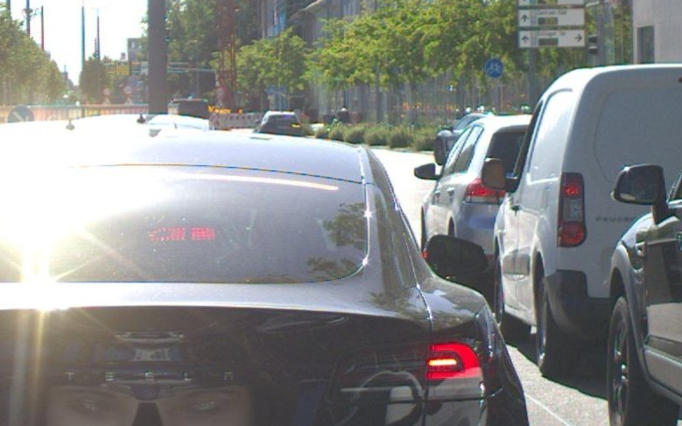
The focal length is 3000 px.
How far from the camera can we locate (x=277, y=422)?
7.22 metres

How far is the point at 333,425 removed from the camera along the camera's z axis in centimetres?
714

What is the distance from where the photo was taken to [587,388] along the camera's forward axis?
1665cm

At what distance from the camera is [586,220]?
16743 mm

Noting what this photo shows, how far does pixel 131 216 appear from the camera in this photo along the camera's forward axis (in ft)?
25.7

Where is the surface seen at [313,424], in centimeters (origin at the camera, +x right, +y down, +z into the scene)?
(-7, 50, 707)

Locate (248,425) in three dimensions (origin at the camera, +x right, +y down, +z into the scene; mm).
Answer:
(-221, 502, 7141)

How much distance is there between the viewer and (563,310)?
1764cm

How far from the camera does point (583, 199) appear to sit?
16.7 m

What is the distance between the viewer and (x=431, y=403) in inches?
282

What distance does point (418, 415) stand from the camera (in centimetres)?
710

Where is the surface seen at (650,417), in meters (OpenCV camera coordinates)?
(1.37, 0.90, 13.36)
